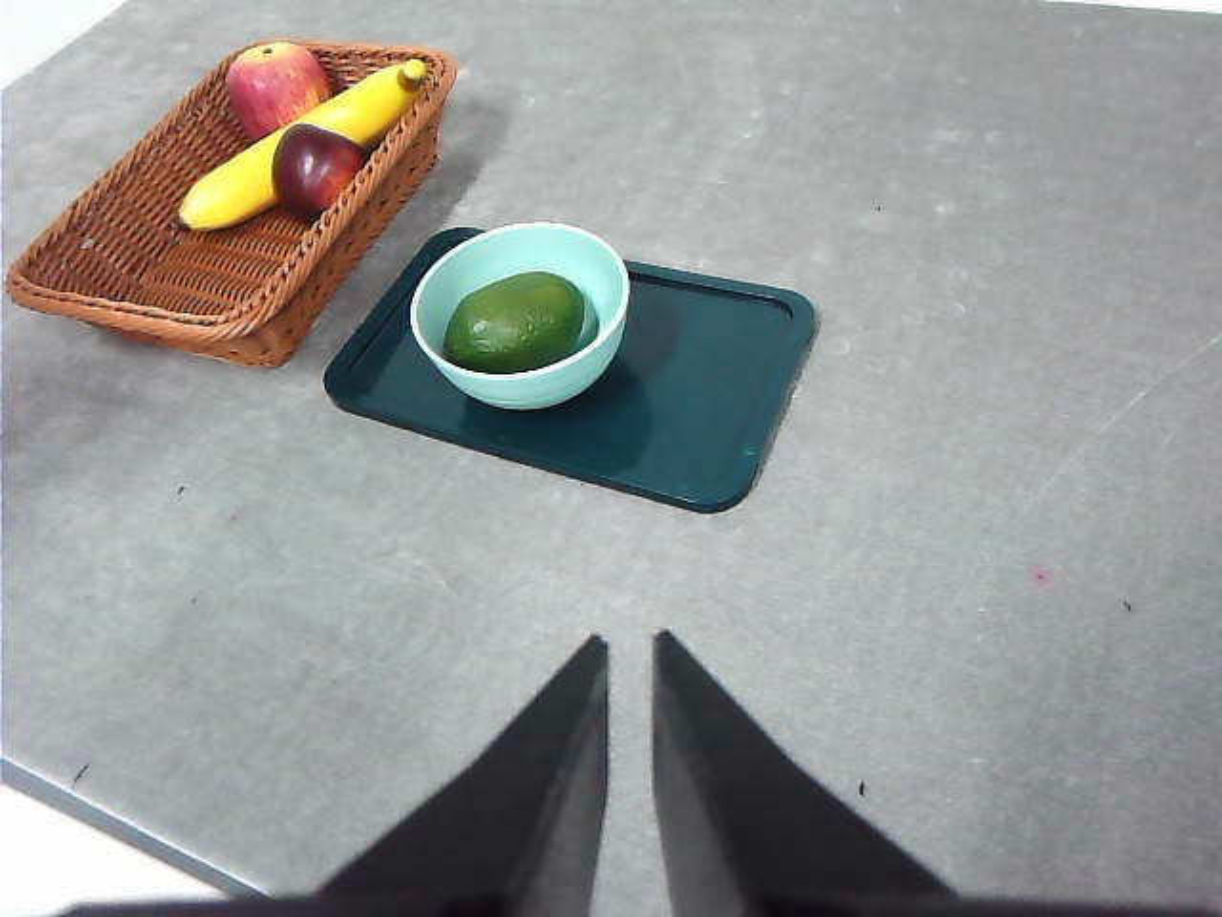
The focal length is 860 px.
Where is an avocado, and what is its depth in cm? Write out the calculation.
Location: (520, 323)
Edges: (449, 321), (581, 321)
Span in the image = 581 − 449 = 132 px
Physical span ≈ 7.2 cm
Depth = focal length × physical span / span in the image = 860 × 7.2 / 132 = 46.9 cm
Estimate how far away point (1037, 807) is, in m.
0.345
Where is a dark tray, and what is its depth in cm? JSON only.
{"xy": [673, 428], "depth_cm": 47.8}
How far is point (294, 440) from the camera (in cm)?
51.0
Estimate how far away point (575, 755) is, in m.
0.088
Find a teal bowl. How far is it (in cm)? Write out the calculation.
Location: (562, 249)
Edges: (411, 302), (624, 326)
Span in the image = √((624 − 411)² + (326 − 302)²) = 214 px
Physical span ≈ 11.6 cm
Depth = focal length × physical span / span in the image = 860 × 11.6 / 214 = 46.6 cm
